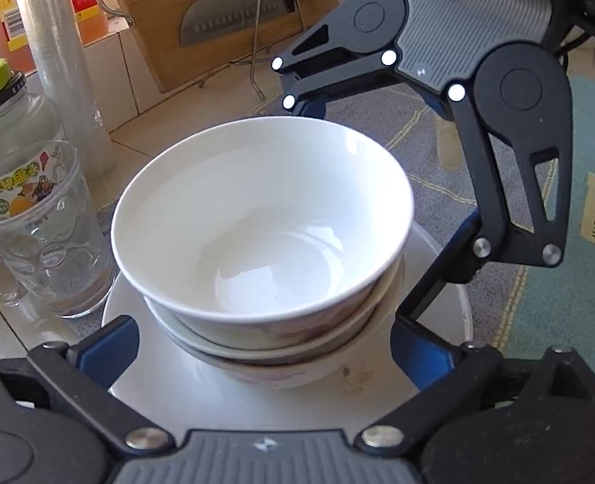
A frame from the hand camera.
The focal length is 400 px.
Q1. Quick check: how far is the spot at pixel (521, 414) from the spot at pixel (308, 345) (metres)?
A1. 0.071 m

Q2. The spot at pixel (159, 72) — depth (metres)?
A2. 0.337 m or so.

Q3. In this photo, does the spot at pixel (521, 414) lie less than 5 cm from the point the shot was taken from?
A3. no

